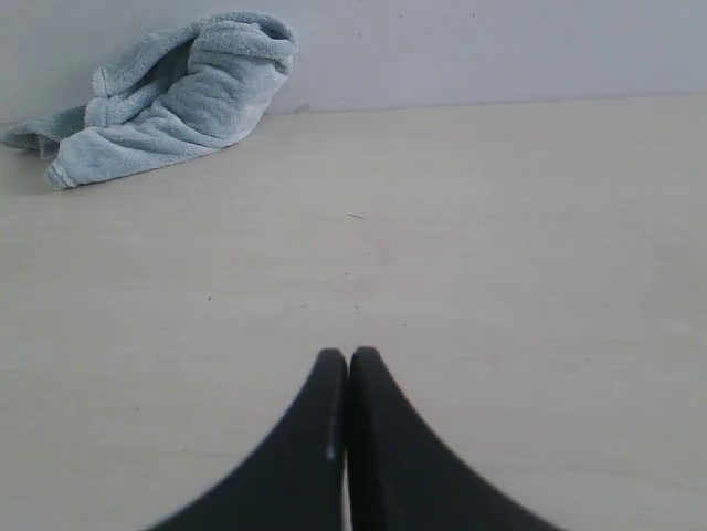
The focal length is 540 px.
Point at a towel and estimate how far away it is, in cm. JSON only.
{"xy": [167, 100], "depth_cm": 63.4}
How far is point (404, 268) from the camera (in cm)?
40.9
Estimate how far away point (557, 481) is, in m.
0.266
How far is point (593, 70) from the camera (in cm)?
60.6
